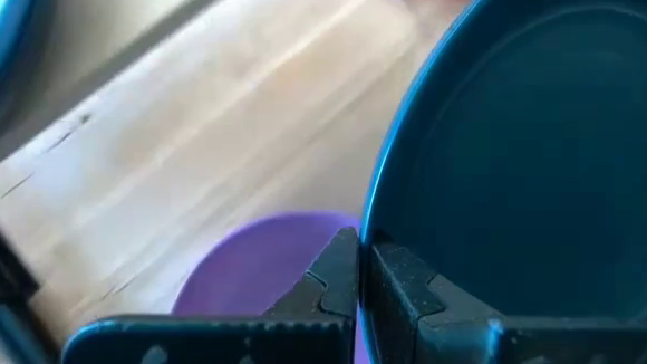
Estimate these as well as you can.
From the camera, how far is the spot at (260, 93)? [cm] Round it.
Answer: 31 cm
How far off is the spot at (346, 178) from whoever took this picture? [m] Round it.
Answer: 0.29 m
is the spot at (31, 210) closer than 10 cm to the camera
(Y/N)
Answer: N
